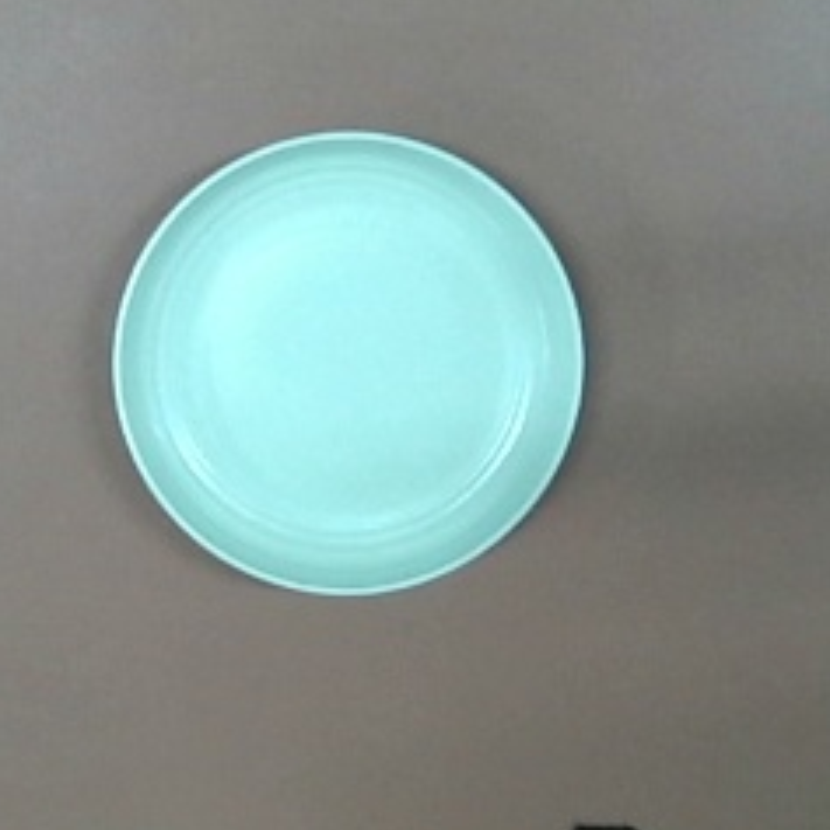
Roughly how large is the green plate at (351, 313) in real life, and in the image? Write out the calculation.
Actual size ≈ 19.9 cm
Opposite edges: (117, 364), (583, 364)
Apparent size = 583 − 117 = 466 px
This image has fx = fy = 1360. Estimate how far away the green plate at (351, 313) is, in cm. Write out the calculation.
Distance from the camera = focal length × actual size ÷ apparent size = 1360 × 19.9 ÷ 466 = 58.1 cm
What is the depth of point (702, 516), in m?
0.611
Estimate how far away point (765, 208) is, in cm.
58.9
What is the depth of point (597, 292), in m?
0.596
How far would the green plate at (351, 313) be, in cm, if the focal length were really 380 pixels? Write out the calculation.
Distance from the camera = focal length × actual size ÷ apparent size = 380 × 19.9 ÷ 466 = 16.2 cm
